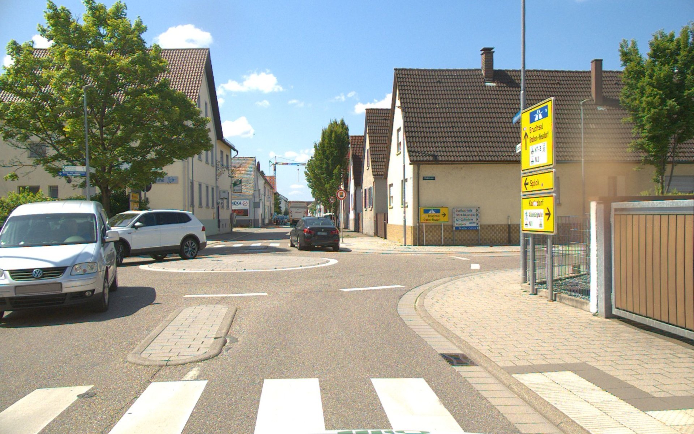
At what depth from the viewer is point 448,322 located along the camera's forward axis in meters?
8.27

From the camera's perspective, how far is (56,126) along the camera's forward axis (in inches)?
1020

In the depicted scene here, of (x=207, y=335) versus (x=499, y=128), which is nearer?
(x=207, y=335)

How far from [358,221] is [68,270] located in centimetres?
4559

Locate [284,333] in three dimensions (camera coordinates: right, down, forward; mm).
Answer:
(-877, 1462, 7473)

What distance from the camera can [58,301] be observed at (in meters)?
8.70

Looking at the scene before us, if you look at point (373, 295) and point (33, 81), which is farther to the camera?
point (33, 81)

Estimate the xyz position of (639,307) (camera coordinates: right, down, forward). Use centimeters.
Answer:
(383, 120, 778)

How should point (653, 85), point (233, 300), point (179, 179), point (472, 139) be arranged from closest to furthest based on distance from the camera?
point (233, 300) < point (653, 85) < point (472, 139) < point (179, 179)

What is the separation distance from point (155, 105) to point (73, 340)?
60.3ft

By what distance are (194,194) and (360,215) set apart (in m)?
15.0

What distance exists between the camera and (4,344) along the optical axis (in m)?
7.39

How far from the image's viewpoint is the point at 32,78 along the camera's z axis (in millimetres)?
24131

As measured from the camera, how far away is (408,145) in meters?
28.0

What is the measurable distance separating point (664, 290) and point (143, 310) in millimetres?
7588

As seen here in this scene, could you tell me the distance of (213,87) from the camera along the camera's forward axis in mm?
47432

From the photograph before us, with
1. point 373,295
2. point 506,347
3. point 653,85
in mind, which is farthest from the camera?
point 653,85

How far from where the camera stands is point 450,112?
29.8 metres

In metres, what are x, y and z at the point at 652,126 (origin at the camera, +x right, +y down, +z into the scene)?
(13.00, -3.61, 25.27)

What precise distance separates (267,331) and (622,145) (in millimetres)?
26478

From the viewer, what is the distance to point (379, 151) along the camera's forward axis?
42.8 meters

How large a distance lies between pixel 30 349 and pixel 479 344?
533 cm

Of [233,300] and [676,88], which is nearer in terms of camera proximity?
[233,300]
